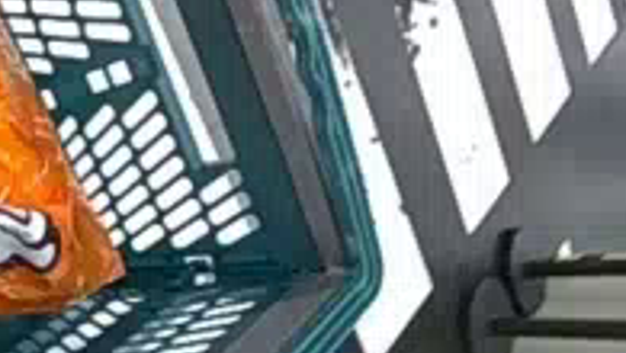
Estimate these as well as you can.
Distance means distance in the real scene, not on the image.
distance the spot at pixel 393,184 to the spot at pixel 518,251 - 0.86 m.
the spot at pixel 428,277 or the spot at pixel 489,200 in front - The spot at pixel 428,277.
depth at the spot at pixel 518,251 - 2.73 m.
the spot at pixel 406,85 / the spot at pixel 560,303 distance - 1.19 m.
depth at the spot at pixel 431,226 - 2.25 m.
